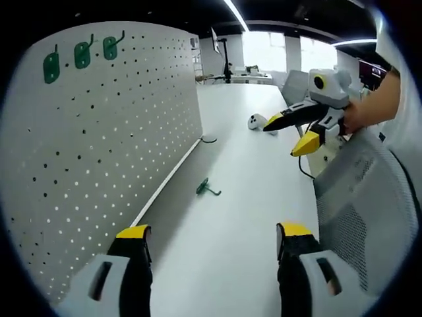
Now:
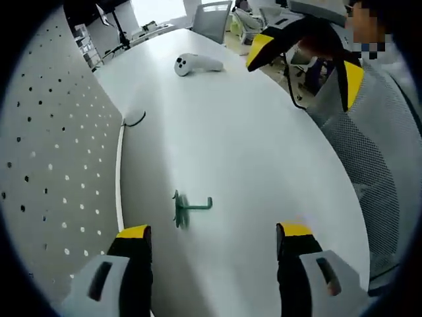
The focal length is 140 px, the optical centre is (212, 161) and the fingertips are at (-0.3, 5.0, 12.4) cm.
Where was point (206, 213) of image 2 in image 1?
[214, 196]
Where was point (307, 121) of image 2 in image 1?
[309, 187]
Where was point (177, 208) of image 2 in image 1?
[202, 186]
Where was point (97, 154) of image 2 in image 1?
[170, 146]
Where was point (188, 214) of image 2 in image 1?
[206, 191]
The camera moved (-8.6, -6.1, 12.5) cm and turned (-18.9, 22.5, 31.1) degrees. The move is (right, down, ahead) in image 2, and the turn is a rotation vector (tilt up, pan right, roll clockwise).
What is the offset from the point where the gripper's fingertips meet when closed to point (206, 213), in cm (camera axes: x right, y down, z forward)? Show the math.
In image 1: (214, 196)
Lens distortion: small
With the camera's turn undone = (214, 196) rotated by (18.9, -22.5, -31.1) degrees = (166, 160)
Parallax in y = 160 - 213 = -53 px
Pixels from centre = 160 - 161 = -1 px
Depth = (focal length * move down - pixels from centre * move ahead) / parallax = (140 * (-6.1) - (-1) * 12.5) / (-53) = (-854 - (-12.5)) / (-53) = -841.5 / (-53) = 15.9 cm
Right of the camera ~ -0.7 cm
Down from the camera ~ 6.2 cm
From the fingertips = (right, down, depth) - fingertips = (-0.7, 6.2, 15.9) - (-0.3, 5.0, 12.4) = (-0.4, 1.2, 3.5) cm
Between the fingers? no
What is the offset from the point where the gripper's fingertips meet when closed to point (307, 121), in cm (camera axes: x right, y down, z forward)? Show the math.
In image 1: (309, 187)
Lens distortion: large, but it mostly cancels out here
With the camera's turn undone = (309, 187) rotated by (18.9, -22.5, -31.1) degrees = (234, 108)
Parallax in x = 234 - 307 = -73 px
Pixels from centre = 234 - 212 = 22 px
Depth = (focal length * move right - pixels from centre * move ahead) / parallax = (140 * (-8.6) - 22 * 12.5) / (-73) = (-1204 - 275) / (-73) = -1479 / (-73) = 20.3 cm
Right of the camera ~ 17.1 cm
Down from the camera ~ -7.1 cm
From the fingertips = (right, down, depth) - fingertips = (17.1, -7.1, 20.3) - (-0.3, 5.0, 12.4) = (17.4, -12.1, 7.9) cm
Between the fingers? no
